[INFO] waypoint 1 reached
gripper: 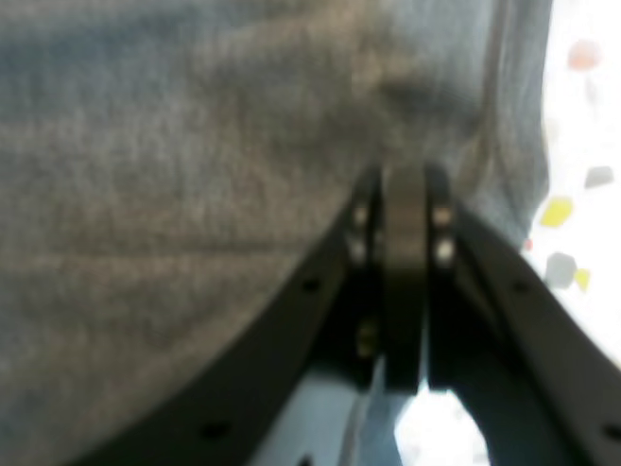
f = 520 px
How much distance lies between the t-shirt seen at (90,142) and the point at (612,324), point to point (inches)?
7.9 inches
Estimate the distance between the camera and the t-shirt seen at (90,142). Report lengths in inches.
7.8 inches
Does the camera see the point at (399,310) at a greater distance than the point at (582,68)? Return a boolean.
false
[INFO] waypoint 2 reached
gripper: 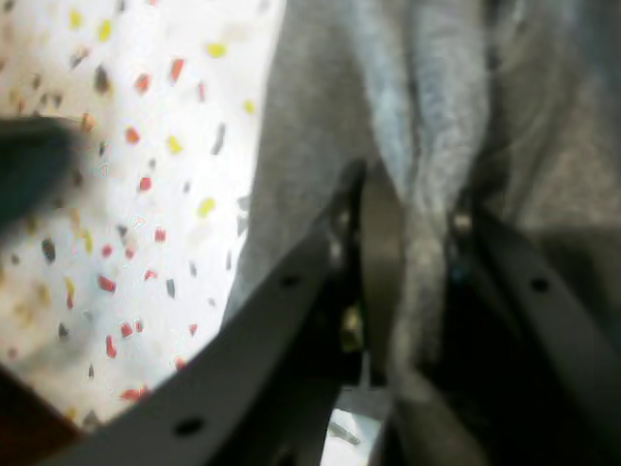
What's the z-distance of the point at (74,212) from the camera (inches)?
12.7 inches
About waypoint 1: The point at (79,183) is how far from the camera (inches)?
7.8 inches
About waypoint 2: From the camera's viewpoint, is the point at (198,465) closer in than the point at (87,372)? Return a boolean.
true
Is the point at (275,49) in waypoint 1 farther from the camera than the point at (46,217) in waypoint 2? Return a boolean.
false
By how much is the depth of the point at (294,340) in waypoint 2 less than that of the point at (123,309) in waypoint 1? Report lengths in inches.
4.9 inches
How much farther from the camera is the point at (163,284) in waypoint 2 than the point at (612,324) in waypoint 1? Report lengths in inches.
3.9 inches
